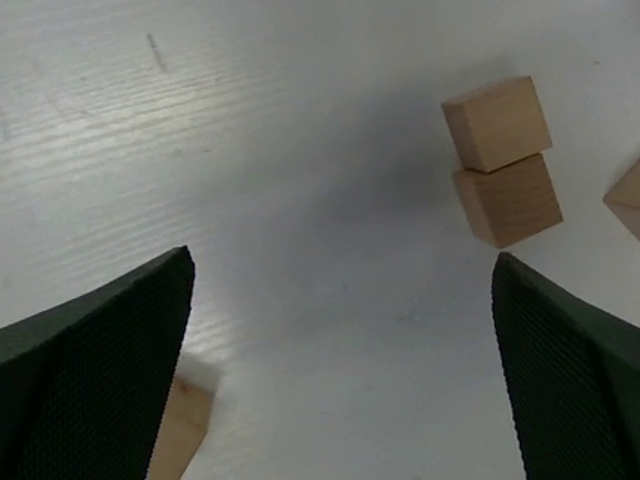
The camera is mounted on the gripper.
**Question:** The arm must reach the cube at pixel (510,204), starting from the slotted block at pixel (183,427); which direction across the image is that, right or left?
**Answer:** Right

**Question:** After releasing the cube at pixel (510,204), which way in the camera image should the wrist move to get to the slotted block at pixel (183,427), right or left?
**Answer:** Left

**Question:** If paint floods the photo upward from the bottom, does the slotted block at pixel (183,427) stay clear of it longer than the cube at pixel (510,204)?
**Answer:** No

